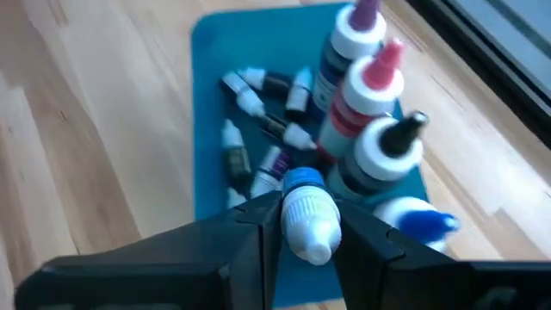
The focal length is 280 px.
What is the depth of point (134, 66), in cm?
25.3
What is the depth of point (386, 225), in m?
0.08
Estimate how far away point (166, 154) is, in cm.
22.4
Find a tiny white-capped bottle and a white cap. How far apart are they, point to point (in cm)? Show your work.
Tiny white-capped bottle: at (234, 85), depth ≈ 22.5 cm
White cap: at (232, 139), depth ≈ 21.0 cm
Gap in the image plane ≈ 4.4 cm
Depth gap = 22.5 - 21.0 = 1.5 cm
Total distance = √(gap in the image plane² + depth gap²) = √(4.4² + 1.5²) = 4.6 cm
